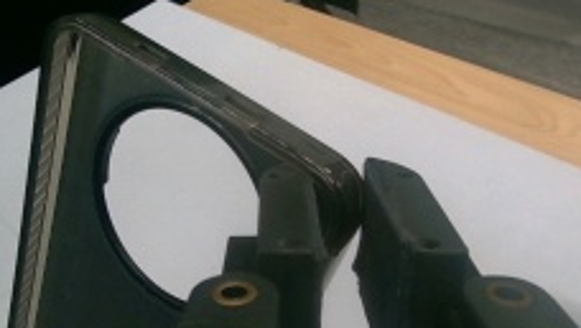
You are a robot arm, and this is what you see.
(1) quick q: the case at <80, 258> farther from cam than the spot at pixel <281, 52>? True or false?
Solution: false
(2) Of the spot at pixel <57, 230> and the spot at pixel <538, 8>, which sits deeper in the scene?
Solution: Measured from the camera, the farther of the spot at pixel <57, 230> and the spot at pixel <538, 8> is the spot at pixel <538, 8>.
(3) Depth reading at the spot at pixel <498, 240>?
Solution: Looking through the camera, the spot at pixel <498, 240> is about 358mm away.
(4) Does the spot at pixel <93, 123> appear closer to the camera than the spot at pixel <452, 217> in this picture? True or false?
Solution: true
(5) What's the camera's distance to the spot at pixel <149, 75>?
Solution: In this image, the depth of the spot at pixel <149, 75> is roughly 102mm.
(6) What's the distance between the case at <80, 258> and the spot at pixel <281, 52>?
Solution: The distance from the case at <80, 258> to the spot at pixel <281, 52> is 441mm.
